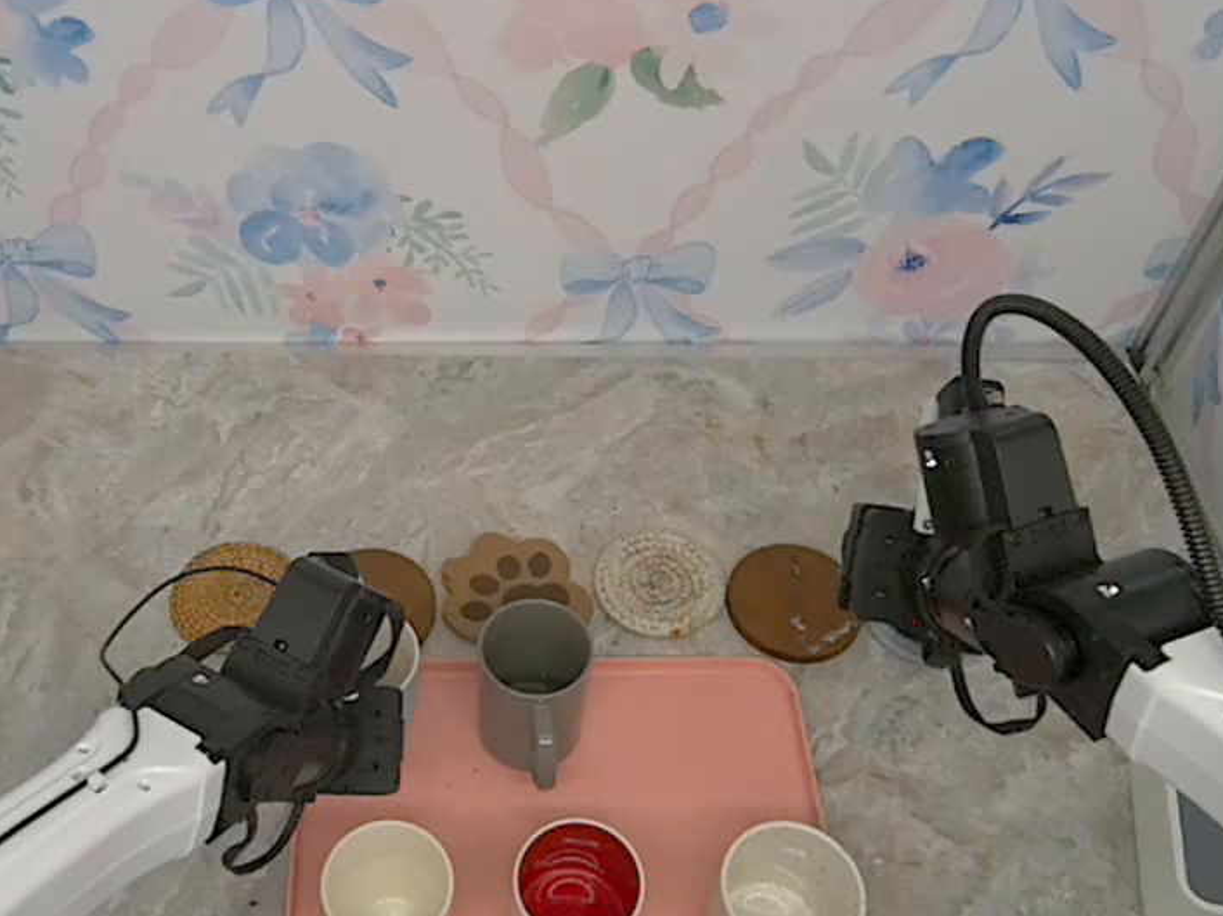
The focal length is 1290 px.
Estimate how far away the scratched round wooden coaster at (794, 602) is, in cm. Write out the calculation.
Edges: (745, 553), (843, 651)
Real size ≈ 11.2 cm
Size in pixels = √((843 − 745)² + (651 − 553)²) = 139 px
Depth = focal length × real size ÷ size in pixels = 1290 × 11.2 ÷ 139 = 103.9 cm
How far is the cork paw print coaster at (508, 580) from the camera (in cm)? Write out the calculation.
Edges: (443, 597), (572, 564)
Real size ≈ 11.0 cm
Size in pixels = √((572 − 443)² + (597 − 564)²) = 133 px
Depth = focal length × real size ÷ size in pixels = 1290 × 11.0 ÷ 133 = 106.7 cm
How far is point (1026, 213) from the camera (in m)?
1.151
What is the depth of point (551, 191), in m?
1.133
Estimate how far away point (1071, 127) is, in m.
1.078
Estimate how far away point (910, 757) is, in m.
0.969
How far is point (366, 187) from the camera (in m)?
1.131
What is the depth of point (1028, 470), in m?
0.624
